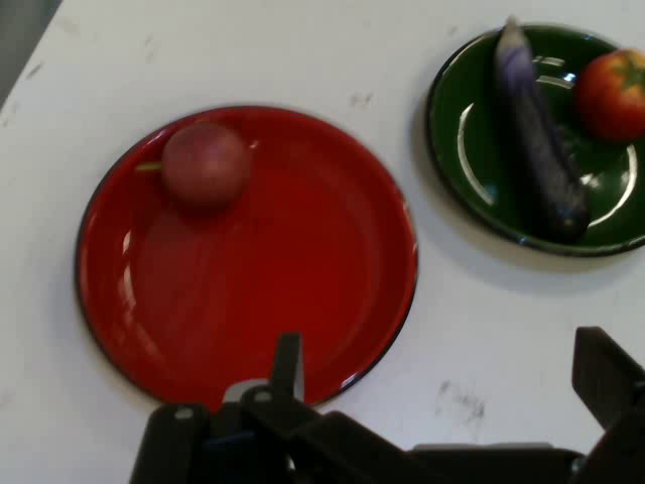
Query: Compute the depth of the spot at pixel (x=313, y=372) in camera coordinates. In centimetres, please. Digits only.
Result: 43.0
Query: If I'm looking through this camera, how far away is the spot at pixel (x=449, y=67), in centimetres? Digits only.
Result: 52.6
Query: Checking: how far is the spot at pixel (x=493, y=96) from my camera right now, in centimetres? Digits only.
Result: 54.4
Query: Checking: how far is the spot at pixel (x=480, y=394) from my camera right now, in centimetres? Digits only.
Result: 44.1
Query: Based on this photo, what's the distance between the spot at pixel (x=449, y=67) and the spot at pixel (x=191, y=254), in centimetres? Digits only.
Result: 27.0
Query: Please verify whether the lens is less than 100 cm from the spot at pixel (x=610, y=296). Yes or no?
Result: yes
